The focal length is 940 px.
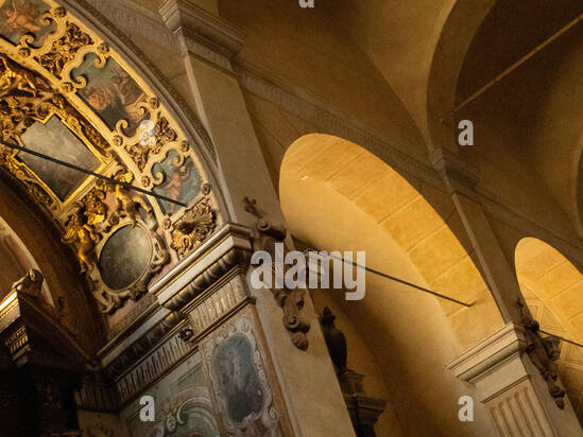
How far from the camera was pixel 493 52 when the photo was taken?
12.2 m

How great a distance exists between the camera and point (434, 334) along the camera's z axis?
10.4 m

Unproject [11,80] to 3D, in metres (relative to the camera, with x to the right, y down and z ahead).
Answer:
(-2.22, -1.08, 7.66)

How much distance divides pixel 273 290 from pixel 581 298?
23.5 ft

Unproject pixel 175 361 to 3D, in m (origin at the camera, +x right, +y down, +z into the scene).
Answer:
(-0.92, 1.14, 7.42)

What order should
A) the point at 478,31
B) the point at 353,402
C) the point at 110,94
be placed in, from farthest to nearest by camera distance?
the point at 478,31 > the point at 353,402 > the point at 110,94

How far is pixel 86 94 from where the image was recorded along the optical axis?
25.1 ft

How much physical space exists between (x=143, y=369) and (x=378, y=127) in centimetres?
407

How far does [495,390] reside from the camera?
9.71 metres

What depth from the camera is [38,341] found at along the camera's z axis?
7532 millimetres

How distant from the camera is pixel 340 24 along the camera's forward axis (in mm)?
11242

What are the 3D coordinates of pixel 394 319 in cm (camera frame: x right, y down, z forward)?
(119, 117, 1078)

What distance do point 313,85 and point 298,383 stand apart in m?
4.13

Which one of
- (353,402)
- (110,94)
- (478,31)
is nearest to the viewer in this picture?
(110,94)

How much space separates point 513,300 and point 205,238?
4.48 meters

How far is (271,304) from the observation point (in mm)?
6827

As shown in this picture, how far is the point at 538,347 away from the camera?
9.93m

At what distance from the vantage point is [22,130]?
8.00 meters

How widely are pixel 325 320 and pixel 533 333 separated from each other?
8.29ft

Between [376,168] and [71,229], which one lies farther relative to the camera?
[376,168]

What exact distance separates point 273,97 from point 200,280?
255 centimetres

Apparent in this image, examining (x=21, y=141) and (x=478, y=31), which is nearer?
(x=21, y=141)

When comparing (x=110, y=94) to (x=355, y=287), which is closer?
(x=110, y=94)
